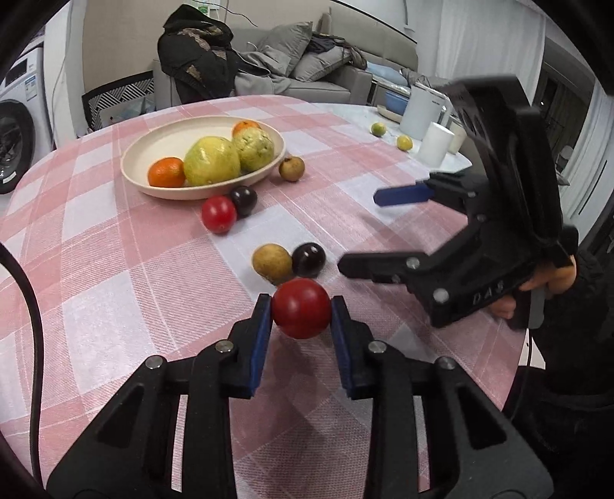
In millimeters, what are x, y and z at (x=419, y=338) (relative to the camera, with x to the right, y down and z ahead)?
(88, 73, 149)

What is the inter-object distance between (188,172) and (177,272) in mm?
86

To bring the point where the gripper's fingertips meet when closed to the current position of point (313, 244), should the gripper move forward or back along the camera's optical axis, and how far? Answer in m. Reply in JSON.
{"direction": "forward", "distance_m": 0.035}

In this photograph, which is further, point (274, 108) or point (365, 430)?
point (274, 108)

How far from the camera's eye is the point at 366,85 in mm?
1407

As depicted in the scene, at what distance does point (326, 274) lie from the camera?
17.7cm

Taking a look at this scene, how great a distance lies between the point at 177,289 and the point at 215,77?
37.63 inches

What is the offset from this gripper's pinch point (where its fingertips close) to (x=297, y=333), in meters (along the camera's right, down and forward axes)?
(-0.002, 0.011, -0.021)

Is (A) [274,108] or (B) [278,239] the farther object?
(A) [274,108]

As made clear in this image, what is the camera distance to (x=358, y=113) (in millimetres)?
884

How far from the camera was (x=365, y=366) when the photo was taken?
0.237 ft

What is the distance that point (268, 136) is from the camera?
22.7 cm

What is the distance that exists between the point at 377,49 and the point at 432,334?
9.659ft

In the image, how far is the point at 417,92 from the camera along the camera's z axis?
691mm

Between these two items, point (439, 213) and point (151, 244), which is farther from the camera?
point (439, 213)

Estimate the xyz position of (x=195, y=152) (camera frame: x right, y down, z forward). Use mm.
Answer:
(-89, -74, 176)

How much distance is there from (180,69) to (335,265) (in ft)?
3.171

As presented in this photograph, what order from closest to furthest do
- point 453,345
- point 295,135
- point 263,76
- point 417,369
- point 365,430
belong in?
point 417,369, point 365,430, point 453,345, point 295,135, point 263,76

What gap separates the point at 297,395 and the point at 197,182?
0.176 meters

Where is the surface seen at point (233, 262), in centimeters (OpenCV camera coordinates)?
(-5.1, 1.7, 17.0)

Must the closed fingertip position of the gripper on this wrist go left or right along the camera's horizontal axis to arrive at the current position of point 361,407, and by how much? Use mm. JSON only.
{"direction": "right", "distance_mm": 36}

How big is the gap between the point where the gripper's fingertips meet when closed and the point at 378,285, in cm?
7.7

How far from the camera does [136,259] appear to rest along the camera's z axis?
15.3 cm

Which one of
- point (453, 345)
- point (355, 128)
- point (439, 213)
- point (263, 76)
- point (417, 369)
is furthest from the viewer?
point (263, 76)

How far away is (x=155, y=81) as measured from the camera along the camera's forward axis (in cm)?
103.5

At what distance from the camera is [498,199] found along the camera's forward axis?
0.116 meters

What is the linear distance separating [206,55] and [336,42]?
102.2 centimetres
